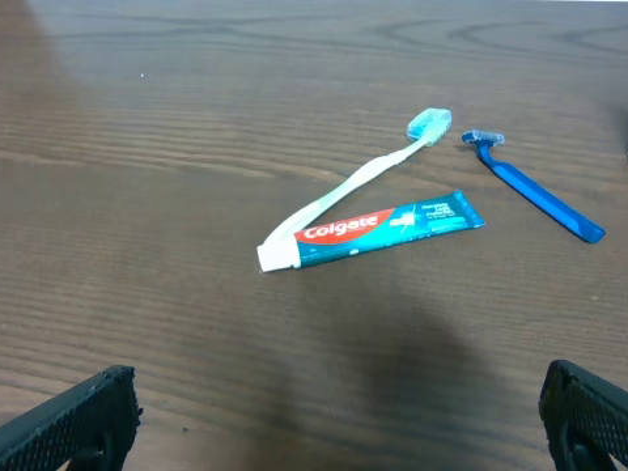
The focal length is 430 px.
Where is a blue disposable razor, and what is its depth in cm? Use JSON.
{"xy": [486, 139], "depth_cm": 32.4}
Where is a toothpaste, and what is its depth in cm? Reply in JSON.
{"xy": [436, 216], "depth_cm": 27.5}
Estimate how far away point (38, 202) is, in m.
0.314
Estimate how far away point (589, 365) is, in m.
0.220
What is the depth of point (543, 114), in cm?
36.3
